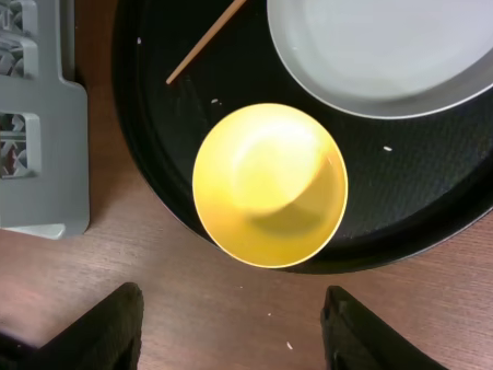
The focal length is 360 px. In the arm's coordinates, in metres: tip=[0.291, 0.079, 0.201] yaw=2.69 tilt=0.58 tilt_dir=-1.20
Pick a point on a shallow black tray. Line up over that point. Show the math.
Shallow black tray: at (469, 150)
Spot straight below the gripper: (336, 211)
Error right in the image ~ 0.082 m
Error up in the image ~ 0.043 m
Image right, in the arm's axes = (cos(yaw), sin(yaw)) = (cos(2.69), sin(2.69)) = (-0.900, 0.436)
Image up, in the arm's axes = (-sin(yaw), cos(yaw)) = (-0.436, -0.900)
Move = error right * image right + error up * image up = 0.082 * (-0.900, 0.436) + 0.043 * (-0.436, -0.900) = (-0.093, -0.003) m
Target = tip + move = (0.291, 0.079) + (-0.093, -0.003) = (0.198, 0.076) m
Distance to move = sqrt((-0.093)**2 + (-0.003)**2) = 0.093 m
Lined up already (within 0.02 m)? 0.093 >= 0.02, so no
